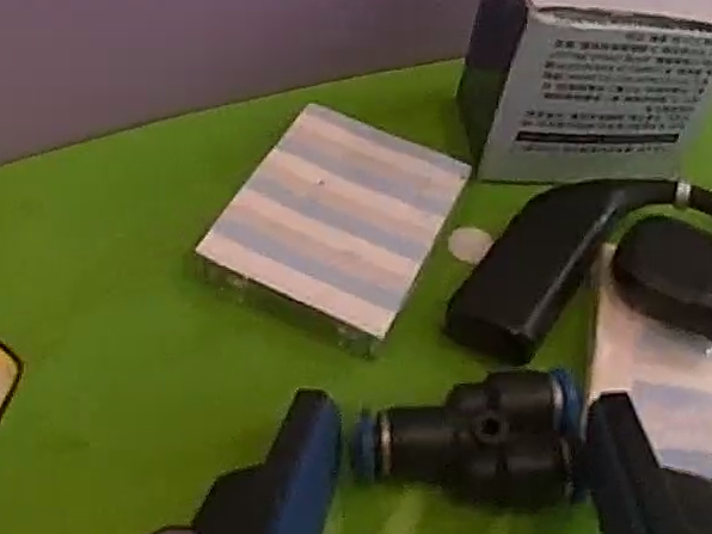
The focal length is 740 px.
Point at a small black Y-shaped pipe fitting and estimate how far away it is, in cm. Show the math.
Location: (484, 435)
Edges: (463, 500), (470, 383)
Size in the image = √((470 - 463)² + (500 - 383)²) = 117 px
Physical size ≈ 2.0 cm
Distance from the camera = focal length · physical size / size in the image = 740 · 2.0 / 117 = 12.6 cm
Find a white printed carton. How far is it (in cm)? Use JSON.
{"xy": [602, 72], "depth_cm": 14.7}
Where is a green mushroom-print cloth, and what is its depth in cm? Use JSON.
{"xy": [1, 216], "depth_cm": 13.8}
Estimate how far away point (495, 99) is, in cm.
15.3
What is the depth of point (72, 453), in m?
0.111
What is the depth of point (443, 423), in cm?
12.1
